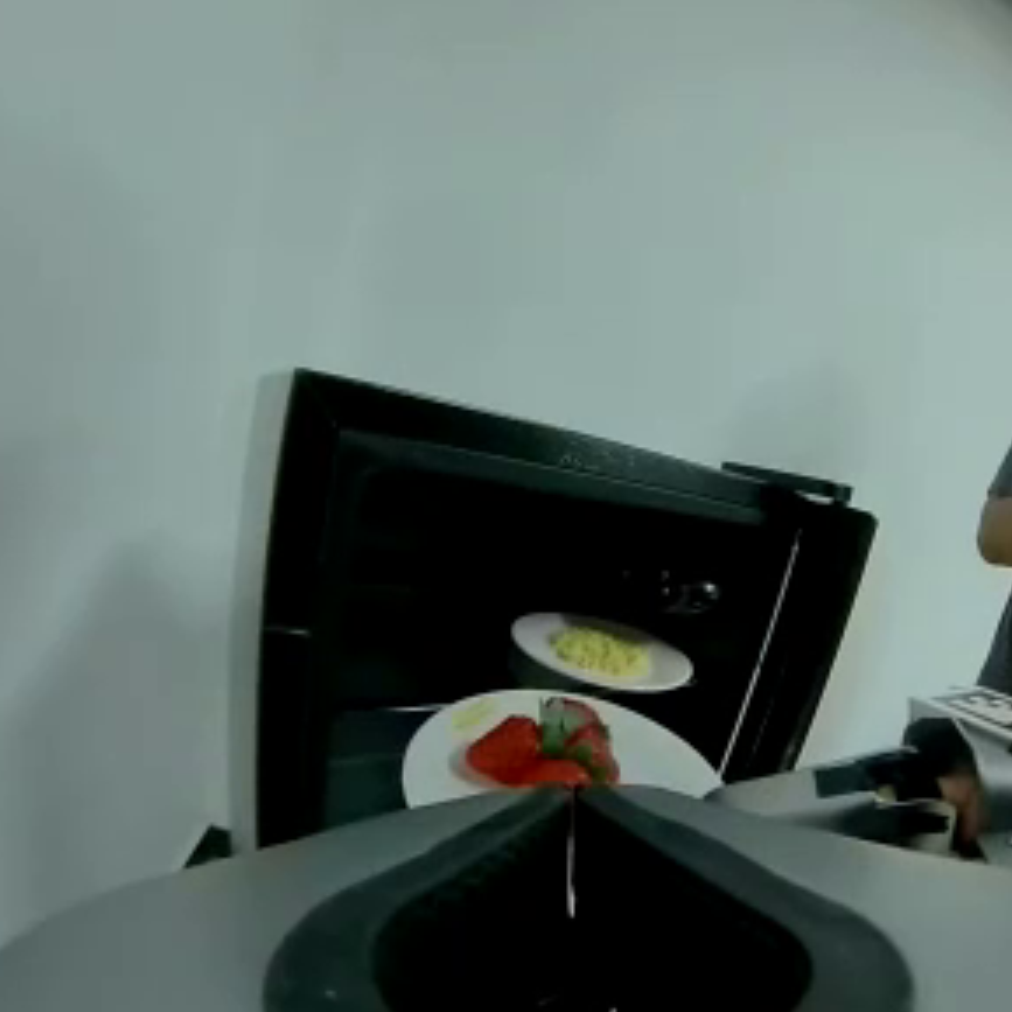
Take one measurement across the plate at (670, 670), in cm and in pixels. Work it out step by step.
Real span: about 14.9 cm
Edges: (514, 633), (691, 677)
Span in the image = sqrt((691 - 514)^2 + (677 - 633)^2) = 182 px
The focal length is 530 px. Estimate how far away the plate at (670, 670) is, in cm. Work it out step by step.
Distance = focal length * real span / span in the image = 530 * 14.9 / 182 = 43.4 cm
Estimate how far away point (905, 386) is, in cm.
110.4
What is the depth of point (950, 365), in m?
1.113
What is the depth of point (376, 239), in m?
0.850
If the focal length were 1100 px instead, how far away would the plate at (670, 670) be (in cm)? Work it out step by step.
Distance = focal length * real span / span in the image = 1100 * 14.9 / 182 = 90.1 cm
